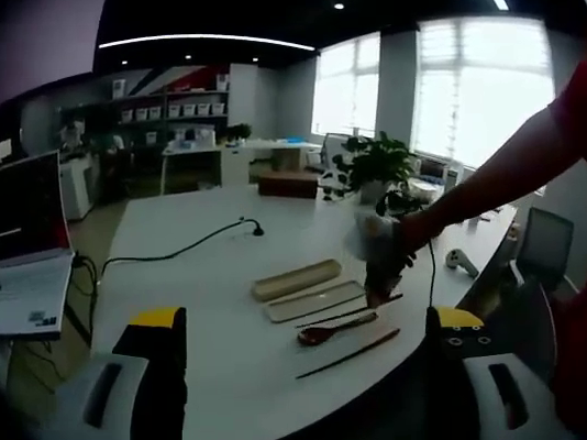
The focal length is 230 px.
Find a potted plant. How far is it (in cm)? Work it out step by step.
Location: (378, 165)
Edge pixels: (323, 176), (409, 163)
Apparent size = sqrt((409 - 323)^2 + (176 - 163)^2) = 87 px
True size ≈ 44.6 cm
Distance from the camera = focal length * true size / apparent size = 230 * 44.6 / 87 = 117.9 cm
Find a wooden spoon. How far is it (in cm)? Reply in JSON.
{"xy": [314, 336], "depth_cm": 38.6}
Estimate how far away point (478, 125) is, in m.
2.045
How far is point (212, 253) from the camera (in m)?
0.635
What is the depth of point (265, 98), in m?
5.830
